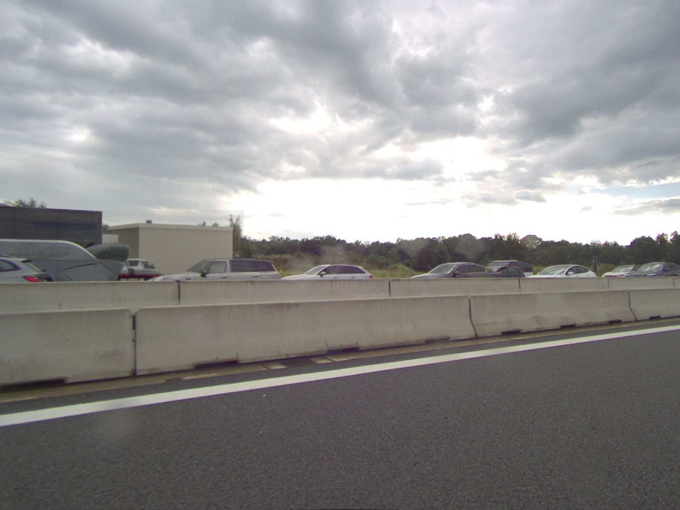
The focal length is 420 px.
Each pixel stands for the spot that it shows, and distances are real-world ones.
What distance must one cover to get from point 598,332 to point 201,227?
20018 millimetres

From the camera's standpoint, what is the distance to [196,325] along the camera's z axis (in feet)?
19.0

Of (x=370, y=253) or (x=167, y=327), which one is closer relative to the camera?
(x=167, y=327)

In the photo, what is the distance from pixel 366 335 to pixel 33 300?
22.2 ft

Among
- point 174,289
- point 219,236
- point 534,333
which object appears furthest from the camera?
point 219,236

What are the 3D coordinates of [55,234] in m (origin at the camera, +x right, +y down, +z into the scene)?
(-11.15, -0.78, 16.70)

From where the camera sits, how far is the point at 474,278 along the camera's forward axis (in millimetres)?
14659

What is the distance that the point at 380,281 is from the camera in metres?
12.7

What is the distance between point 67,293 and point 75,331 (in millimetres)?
4492

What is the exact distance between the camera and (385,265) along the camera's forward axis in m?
68.1

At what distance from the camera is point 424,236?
7268 cm

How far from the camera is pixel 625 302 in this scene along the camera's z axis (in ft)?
36.9

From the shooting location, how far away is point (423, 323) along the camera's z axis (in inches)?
305

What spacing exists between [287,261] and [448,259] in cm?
2831

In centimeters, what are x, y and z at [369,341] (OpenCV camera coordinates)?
(51, 139, 703)

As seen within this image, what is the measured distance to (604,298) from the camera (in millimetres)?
10736

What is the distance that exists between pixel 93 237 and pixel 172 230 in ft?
17.9

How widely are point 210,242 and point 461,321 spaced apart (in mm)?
18332

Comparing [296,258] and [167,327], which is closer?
[167,327]

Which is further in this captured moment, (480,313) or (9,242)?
(9,242)

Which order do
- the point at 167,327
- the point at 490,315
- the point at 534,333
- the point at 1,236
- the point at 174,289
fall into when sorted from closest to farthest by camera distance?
the point at 167,327, the point at 534,333, the point at 490,315, the point at 174,289, the point at 1,236

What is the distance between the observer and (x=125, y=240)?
58.5ft

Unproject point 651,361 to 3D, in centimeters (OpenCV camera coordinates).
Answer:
(468, 154, 618)
